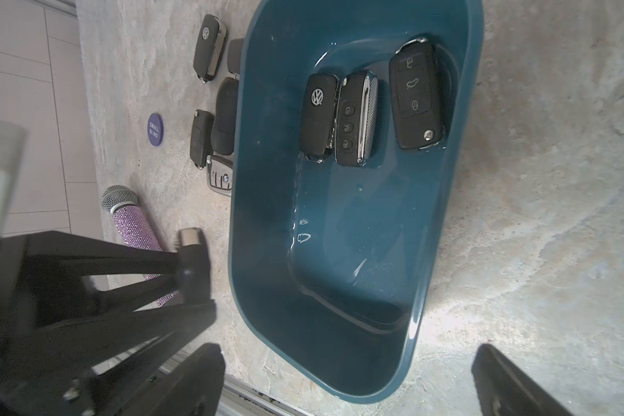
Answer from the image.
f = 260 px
(1) Is the black car key near (414, 87) neither right of the centre nor in the exact middle of the photo? Return JSON.
Solution: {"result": "no"}
(2) In the picture, is moving to the black car key near (414, 87) from the centre a move towards or away from the right edge? Return JSON.
Solution: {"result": "towards"}
